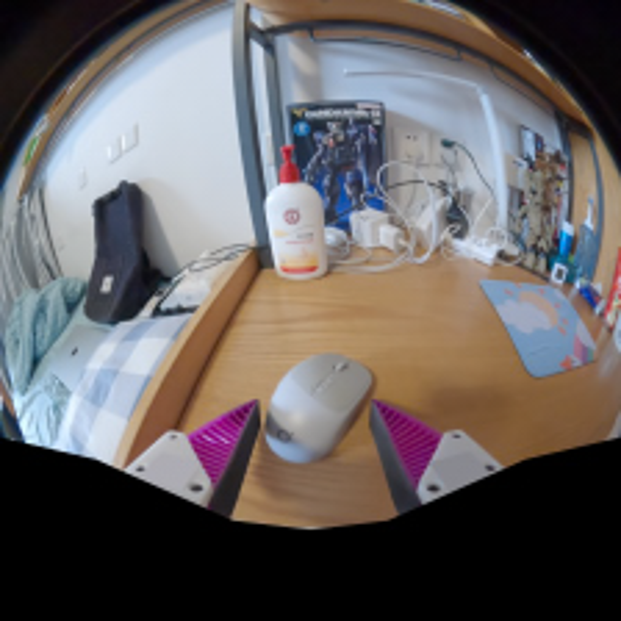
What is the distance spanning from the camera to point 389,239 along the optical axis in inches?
16.54

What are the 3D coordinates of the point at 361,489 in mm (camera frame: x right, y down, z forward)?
(38, 136, 142)

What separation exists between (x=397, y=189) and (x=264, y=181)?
0.331m

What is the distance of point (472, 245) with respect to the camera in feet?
1.257

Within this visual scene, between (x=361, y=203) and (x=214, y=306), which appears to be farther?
(x=361, y=203)

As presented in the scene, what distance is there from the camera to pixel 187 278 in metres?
0.511

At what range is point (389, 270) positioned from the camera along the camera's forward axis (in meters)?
0.385

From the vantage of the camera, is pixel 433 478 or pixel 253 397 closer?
pixel 433 478

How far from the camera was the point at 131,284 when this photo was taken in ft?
1.897

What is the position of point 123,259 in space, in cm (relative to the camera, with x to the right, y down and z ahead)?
(-59.0, -15.8, 57.6)

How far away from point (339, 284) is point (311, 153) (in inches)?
11.03

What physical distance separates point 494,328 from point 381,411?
23.8 centimetres

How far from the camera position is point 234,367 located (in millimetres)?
257

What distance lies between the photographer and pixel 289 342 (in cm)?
28.0

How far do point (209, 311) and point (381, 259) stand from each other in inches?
11.88

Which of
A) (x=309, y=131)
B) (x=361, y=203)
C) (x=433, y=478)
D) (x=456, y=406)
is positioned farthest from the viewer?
(x=361, y=203)

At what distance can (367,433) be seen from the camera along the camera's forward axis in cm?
18.2

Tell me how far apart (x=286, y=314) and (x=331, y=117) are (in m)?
0.387

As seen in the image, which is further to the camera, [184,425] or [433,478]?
[184,425]

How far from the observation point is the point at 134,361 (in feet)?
1.004

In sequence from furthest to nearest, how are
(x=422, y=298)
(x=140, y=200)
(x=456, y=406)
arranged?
(x=140, y=200) > (x=422, y=298) > (x=456, y=406)

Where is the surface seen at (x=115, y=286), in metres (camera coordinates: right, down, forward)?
(-0.642, -0.074, 0.594)

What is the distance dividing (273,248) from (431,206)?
300 millimetres
